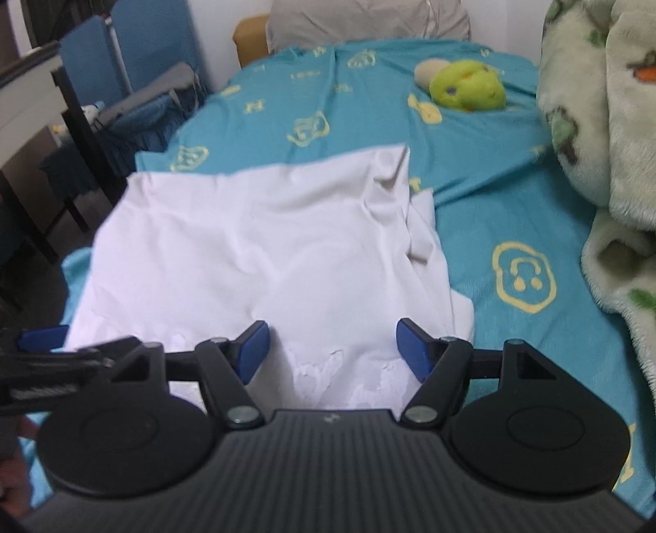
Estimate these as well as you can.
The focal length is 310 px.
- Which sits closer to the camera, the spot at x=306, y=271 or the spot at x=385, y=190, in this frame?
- The spot at x=306, y=271.
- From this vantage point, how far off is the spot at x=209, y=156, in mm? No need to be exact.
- 429 millimeters.
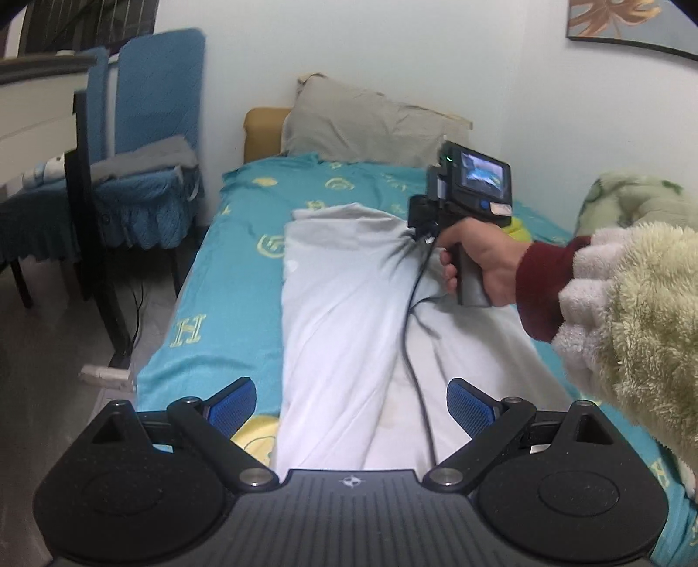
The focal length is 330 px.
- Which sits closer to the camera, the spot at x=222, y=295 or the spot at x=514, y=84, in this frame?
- The spot at x=222, y=295.
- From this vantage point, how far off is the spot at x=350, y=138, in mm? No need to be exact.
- 1015 millimeters.
